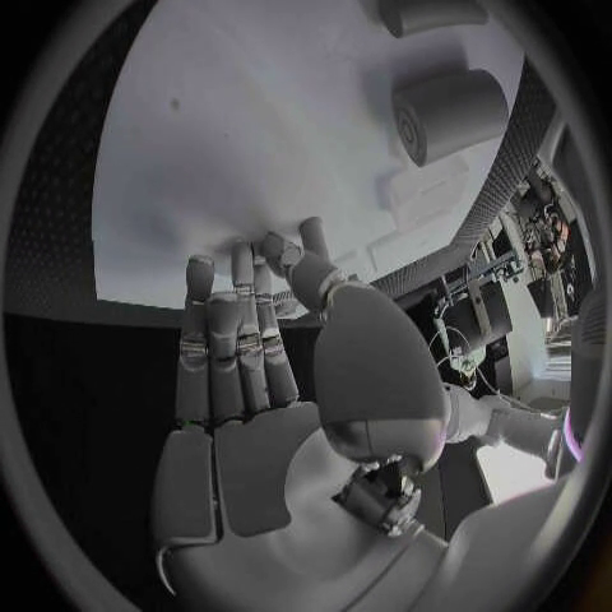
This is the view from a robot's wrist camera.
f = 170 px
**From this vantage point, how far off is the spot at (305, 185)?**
around 0.091 metres

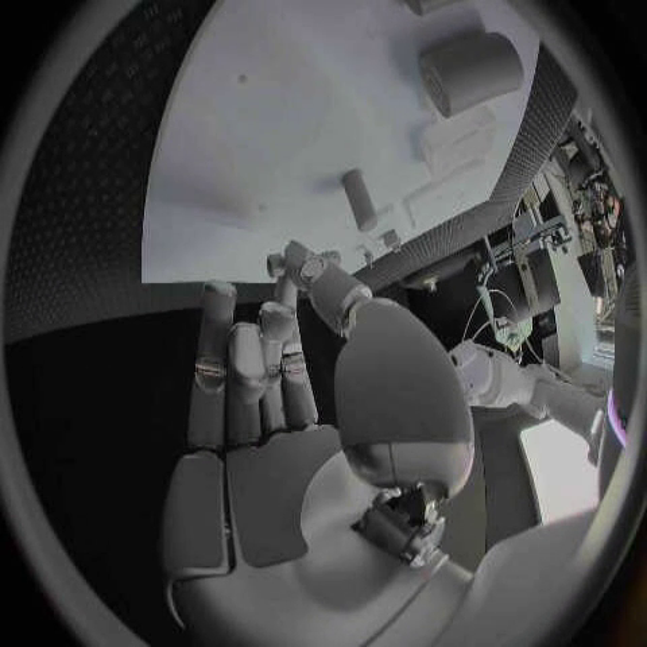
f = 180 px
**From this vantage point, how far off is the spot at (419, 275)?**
around 1.333 metres

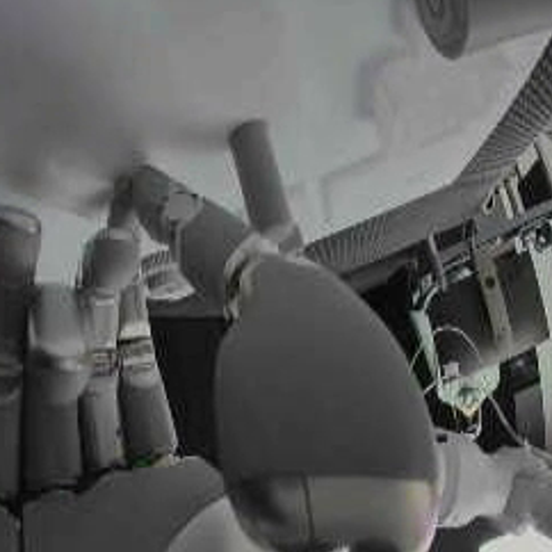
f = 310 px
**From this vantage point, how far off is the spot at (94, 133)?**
around 0.087 metres

